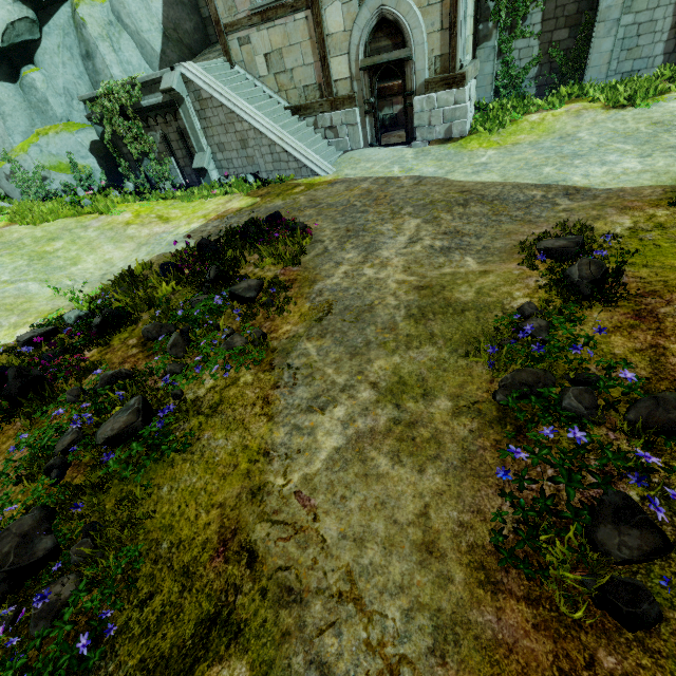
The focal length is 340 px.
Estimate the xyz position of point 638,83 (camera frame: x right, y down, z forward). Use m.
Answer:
(8.82, -7.46, 9.92)

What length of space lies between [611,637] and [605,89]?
14.4m

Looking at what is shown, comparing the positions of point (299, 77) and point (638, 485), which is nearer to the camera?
point (638, 485)

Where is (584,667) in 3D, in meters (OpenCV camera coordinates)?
(1.37, 1.83, 1.88)

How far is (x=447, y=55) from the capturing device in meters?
10.4

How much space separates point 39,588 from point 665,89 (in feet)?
56.2

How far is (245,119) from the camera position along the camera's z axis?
451 inches

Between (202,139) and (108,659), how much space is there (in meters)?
14.2

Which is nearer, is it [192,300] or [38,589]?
[38,589]

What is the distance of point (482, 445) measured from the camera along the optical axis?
3.11 meters

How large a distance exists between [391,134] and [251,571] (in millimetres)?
14842

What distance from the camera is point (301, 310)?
5434 millimetres

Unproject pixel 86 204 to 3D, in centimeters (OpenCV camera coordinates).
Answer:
(-811, -430, 1088)

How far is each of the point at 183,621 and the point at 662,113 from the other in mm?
14494

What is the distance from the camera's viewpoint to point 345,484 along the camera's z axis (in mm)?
3070

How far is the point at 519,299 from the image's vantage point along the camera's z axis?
181 inches

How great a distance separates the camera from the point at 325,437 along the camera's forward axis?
3.49m

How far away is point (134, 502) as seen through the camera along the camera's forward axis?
334 centimetres

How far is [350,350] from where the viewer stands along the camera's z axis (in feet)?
14.6

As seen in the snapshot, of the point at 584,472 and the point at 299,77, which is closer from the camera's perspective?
the point at 584,472

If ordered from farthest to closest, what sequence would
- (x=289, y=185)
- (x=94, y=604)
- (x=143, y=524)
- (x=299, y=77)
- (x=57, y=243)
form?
(x=299, y=77) → (x=289, y=185) → (x=57, y=243) → (x=143, y=524) → (x=94, y=604)

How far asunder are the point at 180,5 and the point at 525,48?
1509 cm

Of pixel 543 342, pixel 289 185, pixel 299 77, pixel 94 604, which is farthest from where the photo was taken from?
pixel 299 77
